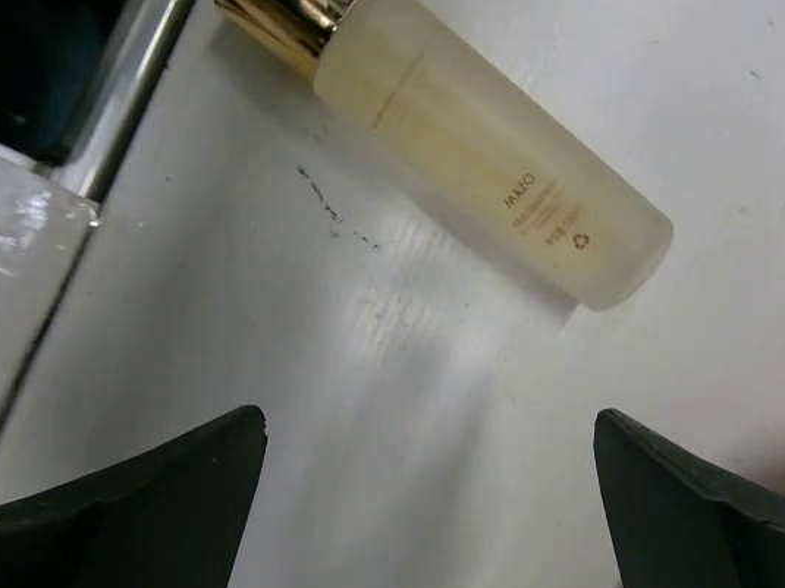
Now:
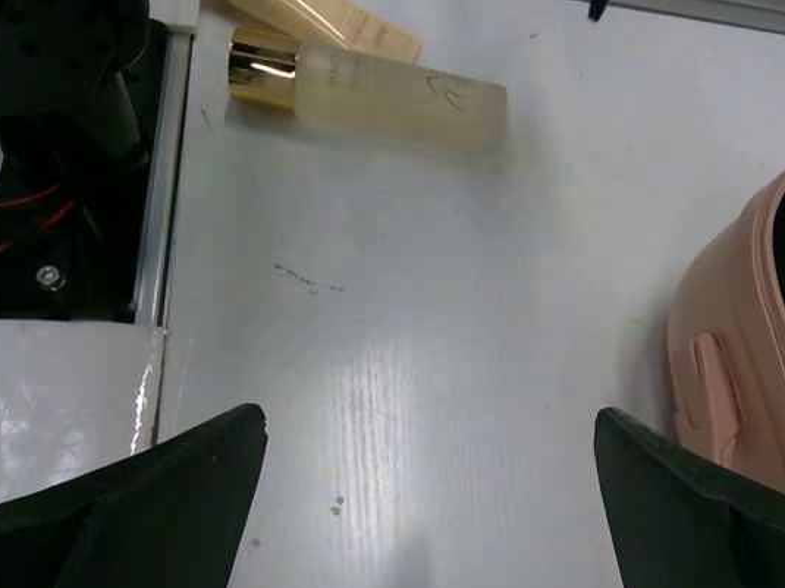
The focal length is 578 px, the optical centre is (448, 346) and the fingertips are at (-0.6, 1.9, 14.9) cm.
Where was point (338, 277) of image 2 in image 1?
[376, 229]
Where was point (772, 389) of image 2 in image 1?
out of view
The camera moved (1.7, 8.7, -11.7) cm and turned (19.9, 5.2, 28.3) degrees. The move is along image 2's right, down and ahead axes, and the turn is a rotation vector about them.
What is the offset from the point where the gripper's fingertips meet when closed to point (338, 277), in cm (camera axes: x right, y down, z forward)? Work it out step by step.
Match in image 1: (376, 229)
Lens distortion: small
Corrected for the turn = (376, 229) rotated by (-19.9, -5.2, -28.3) degrees = (325, 486)
Disparity in y = 486 − 277 = 209 px
Pixels from centre = 486 − 346 = 140 px
Depth = (focal length × move down − pixels from centre × move ahead) ÷ disparity = (578 × 8.7 − 140 × (-11.7)) ÷ 209 = (5028.6 − (-1638)) ÷ 209 = 6666.6 ÷ 209 = 31.9 cm
Right of the camera = (x − centre x) × depth ÷ focal length = (338 − 448) × 31.9 ÷ 578 = -6.1 cm
Down from the camera = (y − centre y) × depth ÷ focal length = (277 − 346) × 31.9 ÷ 578 = -3.8 cm
From the fingertips = (right, down, depth) − fingertips = (-6.1, -3.8, 31.9) − (-0.6, 1.9, 14.9) = (-5.5, -5.7, 17.0) cm
Would the fingertips close on that exact spot? no
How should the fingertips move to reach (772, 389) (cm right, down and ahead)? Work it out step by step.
Match in image 1: out of view, so can't triangulate
Estimated depth ≈ 23.4 cm
Right of the camera = (x − centre x) × depth ÷ focal length = (772 − 448) × 23.4 ÷ 578 = 13.1 cm
Down from the camera = (y − centre y) × depth ÷ focal length = (389 − 346) × 23.4 ÷ 578 = 1.7 cm
From the fingertips = (right, down, depth) − fingertips = (13.1, 1.7, 23.4) − (-0.6, 1.9, 14.9) = (13.7, -0.2, 8.5) cm
Would the fingertips close on that exact spot? no
